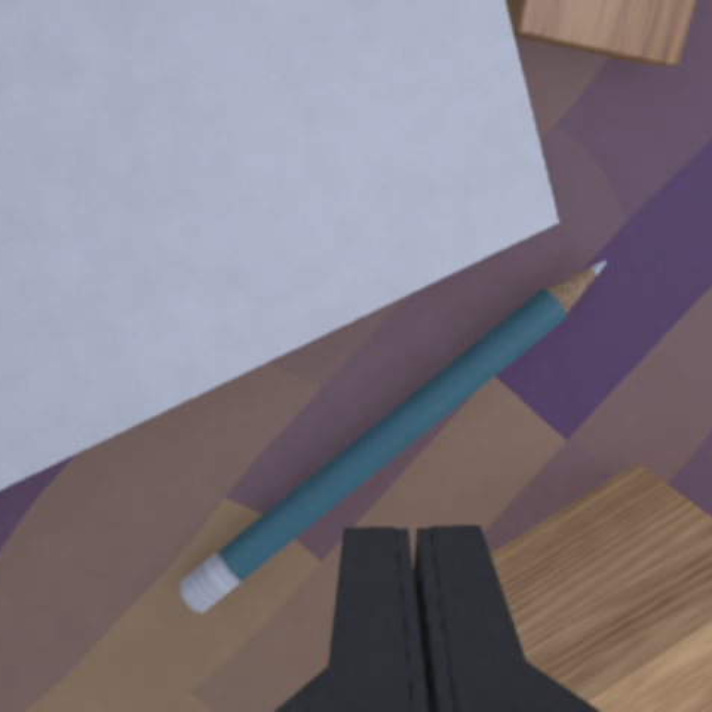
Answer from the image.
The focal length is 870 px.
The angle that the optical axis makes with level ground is 62°.
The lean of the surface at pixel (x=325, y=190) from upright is 90°.
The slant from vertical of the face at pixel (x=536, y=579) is 0°.
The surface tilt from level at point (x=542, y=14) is 0°.
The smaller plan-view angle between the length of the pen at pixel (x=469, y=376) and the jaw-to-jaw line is 35°.
